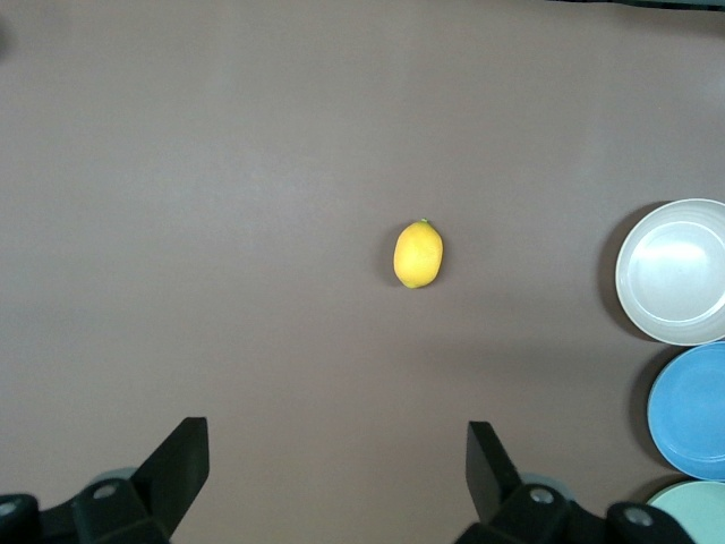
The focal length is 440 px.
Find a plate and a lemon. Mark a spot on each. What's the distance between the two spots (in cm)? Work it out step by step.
Plate: at (671, 263), depth ≈ 59.0 cm
Lemon: at (419, 248), depth ≈ 55.9 cm
Difference in the image plane ≈ 34.6 cm
Depth difference = 59.0 - 55.9 = 3.1 cm
Total distance = √(difference in the image plane² + depth difference²) = √(34.6² + 3.1²) = 34.7 cm
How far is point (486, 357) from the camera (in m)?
0.621
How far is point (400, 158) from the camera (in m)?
0.607
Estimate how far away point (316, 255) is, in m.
0.621
